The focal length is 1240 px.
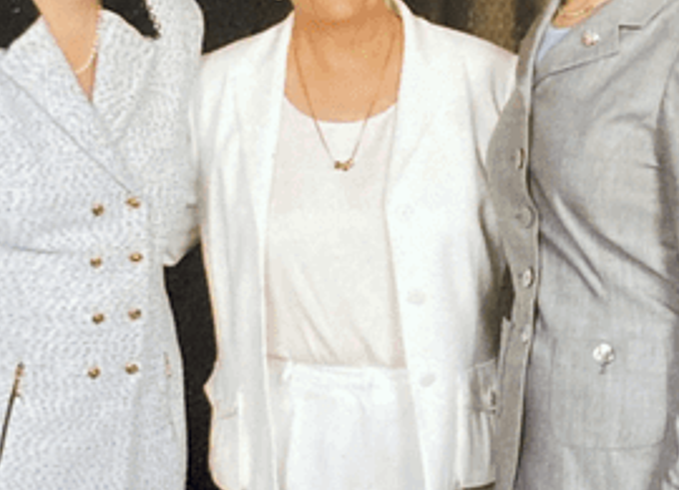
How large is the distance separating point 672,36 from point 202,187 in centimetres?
68

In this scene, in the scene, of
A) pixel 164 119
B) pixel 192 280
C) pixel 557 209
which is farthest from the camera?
pixel 192 280

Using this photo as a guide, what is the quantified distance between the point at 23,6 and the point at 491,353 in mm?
759

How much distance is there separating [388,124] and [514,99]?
0.22m

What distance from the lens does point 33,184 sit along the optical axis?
5.06ft

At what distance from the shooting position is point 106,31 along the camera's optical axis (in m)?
1.62

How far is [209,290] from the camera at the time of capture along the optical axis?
6.09 ft

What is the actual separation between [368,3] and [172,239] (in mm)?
420

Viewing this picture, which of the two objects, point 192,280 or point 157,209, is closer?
point 157,209

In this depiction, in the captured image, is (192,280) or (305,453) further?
(192,280)

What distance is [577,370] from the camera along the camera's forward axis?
55.4 inches

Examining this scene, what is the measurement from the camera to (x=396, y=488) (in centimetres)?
163

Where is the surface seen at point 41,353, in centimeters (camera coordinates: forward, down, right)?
(156, 13, -37)

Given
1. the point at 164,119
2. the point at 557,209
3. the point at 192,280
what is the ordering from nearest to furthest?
the point at 557,209 < the point at 164,119 < the point at 192,280

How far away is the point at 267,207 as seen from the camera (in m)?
1.63

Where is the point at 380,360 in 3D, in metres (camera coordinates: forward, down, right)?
(1.63, 0.15, 0.05)

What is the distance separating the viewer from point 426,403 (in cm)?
160

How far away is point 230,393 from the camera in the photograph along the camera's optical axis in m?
1.68

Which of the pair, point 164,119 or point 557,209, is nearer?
point 557,209

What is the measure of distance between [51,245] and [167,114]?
0.24 metres

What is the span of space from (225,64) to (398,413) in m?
0.53

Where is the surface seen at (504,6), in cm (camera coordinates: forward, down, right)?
(197, -39, 27)

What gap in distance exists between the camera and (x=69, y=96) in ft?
5.09
